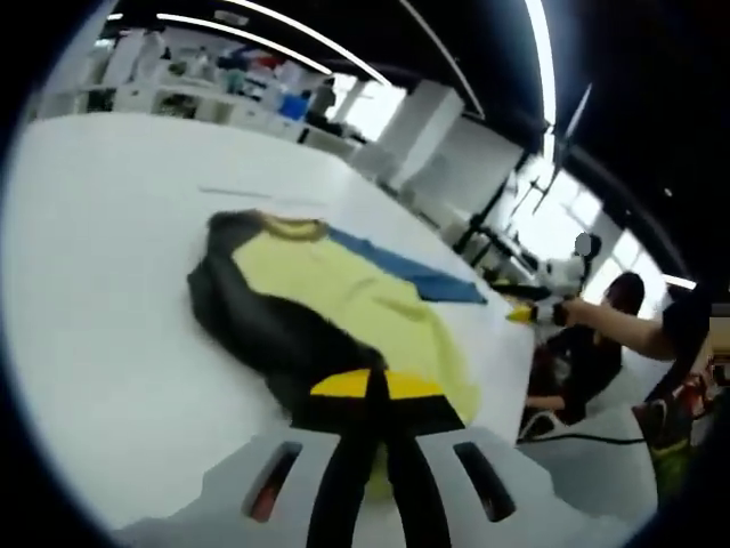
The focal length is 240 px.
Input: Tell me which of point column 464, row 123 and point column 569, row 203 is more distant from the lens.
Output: Point column 464, row 123.
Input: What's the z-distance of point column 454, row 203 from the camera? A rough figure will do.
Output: About 4.5 meters.
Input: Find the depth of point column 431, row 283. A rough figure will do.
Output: About 0.5 meters.
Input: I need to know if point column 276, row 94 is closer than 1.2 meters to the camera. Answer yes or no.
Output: No.
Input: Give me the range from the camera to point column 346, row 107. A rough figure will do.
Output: About 5.1 meters.
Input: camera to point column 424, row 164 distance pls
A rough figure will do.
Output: About 4.4 meters.
